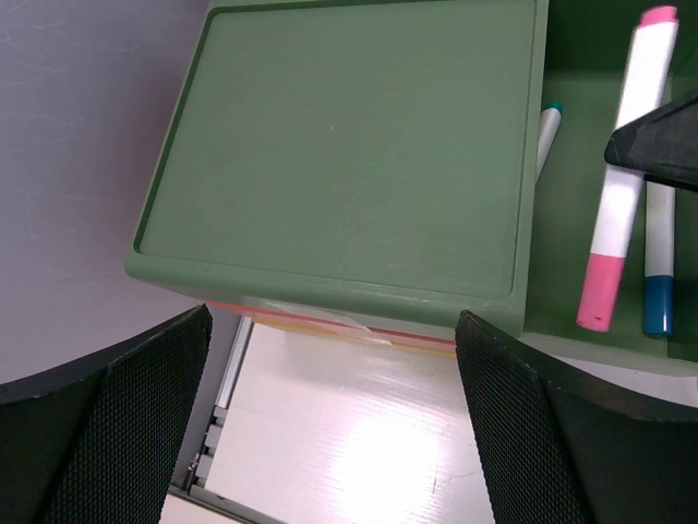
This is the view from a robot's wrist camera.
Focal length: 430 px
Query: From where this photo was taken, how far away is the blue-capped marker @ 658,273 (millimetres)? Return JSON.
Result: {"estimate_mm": 221}
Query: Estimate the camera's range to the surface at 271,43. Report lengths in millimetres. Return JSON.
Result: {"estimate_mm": 247}
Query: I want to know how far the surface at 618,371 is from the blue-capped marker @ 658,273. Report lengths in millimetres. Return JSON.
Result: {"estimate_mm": 159}
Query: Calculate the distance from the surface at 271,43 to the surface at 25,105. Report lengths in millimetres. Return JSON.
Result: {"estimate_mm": 143}
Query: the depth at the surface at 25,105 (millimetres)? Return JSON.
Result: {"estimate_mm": 239}
